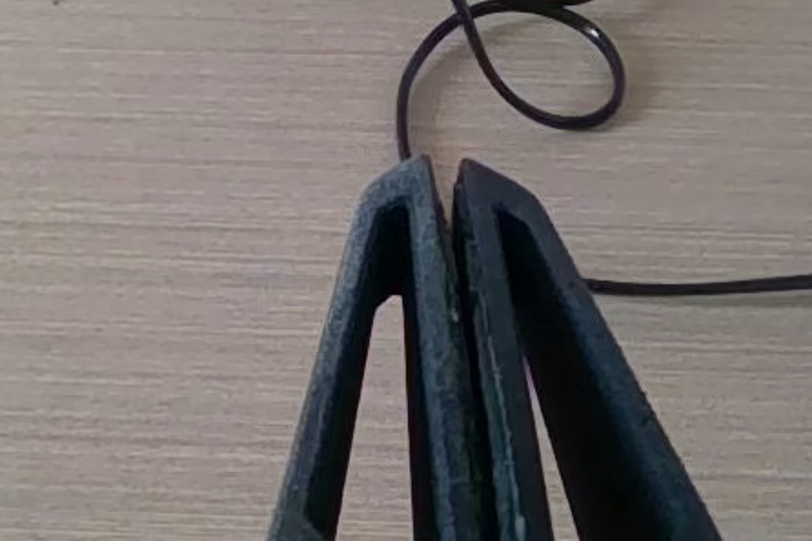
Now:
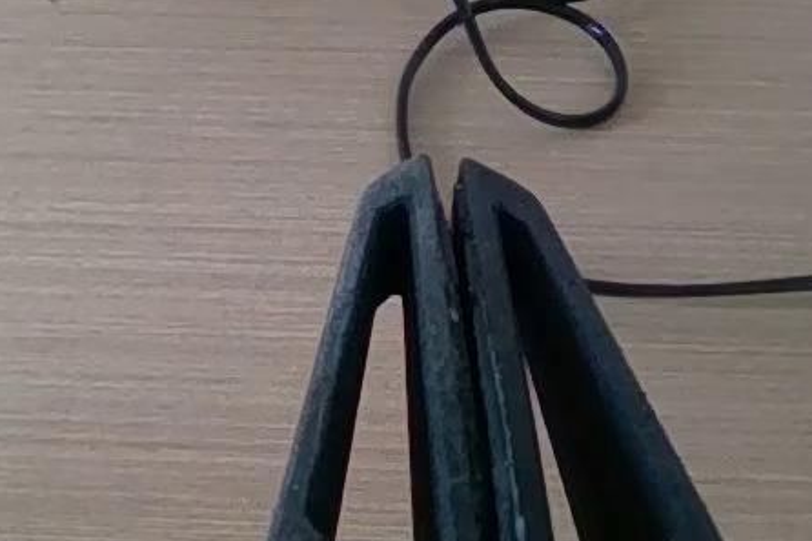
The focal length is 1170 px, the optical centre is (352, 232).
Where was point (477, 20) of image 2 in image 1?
[476, 23]
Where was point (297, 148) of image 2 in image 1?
[298, 149]
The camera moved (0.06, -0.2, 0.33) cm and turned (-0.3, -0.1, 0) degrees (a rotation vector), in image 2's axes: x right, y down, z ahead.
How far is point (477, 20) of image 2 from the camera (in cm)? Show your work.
Match in image 1: (476, 23)
Lens distortion: small
With the camera's turn undone = (476, 23) rotated by (0.3, 0.1, 0) degrees = (478, 17)
Disparity in y = 17 - 20 = -3 px, too small to triangulate
Estimated depth ≈ 39.1 cm
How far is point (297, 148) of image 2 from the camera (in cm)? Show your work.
Match in image 1: (298, 149)
Lens distortion: small
With the camera's turn undone = (298, 149) rotated by (0.3, 0.1, 0) degrees = (300, 143)
Disparity in y = 143 - 148 = -5 px, too small to triangulate
Estimated depth ≈ 34.6 cm
